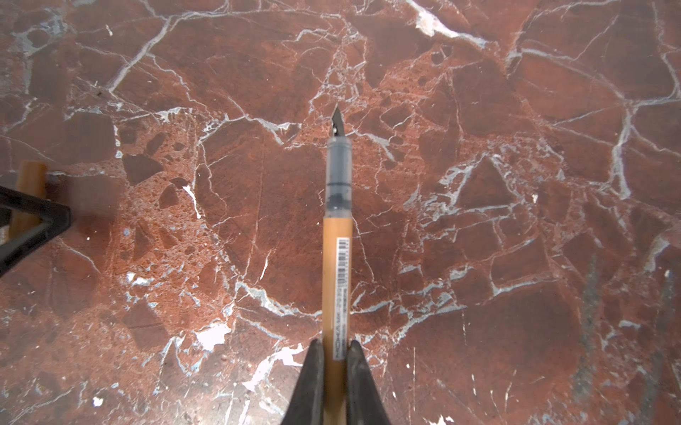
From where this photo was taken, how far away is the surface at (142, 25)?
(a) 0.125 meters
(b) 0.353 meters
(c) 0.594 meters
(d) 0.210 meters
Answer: (d) 0.210 meters
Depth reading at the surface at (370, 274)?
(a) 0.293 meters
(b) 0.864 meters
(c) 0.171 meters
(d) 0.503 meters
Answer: (c) 0.171 meters
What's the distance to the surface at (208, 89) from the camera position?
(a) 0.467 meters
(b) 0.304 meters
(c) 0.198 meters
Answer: (c) 0.198 meters
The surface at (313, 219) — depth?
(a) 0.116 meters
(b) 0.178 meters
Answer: (b) 0.178 meters
